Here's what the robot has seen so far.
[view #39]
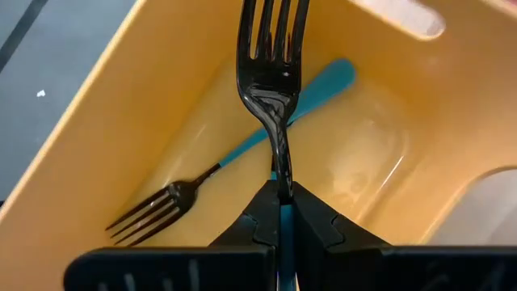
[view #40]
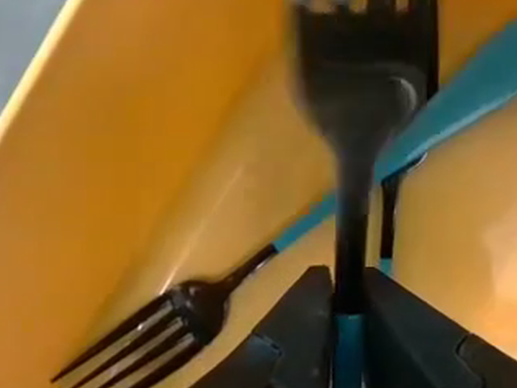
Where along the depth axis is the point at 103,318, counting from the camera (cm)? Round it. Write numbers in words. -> seventeen centimetres
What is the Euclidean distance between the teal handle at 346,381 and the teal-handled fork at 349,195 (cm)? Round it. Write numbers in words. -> three centimetres
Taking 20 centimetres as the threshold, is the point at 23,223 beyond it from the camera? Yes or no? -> no
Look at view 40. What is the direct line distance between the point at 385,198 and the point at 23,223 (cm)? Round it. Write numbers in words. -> nine centimetres
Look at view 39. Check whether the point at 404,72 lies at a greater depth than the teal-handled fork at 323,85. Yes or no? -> no
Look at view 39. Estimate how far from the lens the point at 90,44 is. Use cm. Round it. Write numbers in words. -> nineteen centimetres
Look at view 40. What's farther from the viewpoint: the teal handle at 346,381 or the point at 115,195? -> the point at 115,195
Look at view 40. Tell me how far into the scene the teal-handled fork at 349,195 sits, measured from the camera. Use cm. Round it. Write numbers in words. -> nine centimetres
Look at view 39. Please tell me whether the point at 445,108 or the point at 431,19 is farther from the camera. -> the point at 431,19
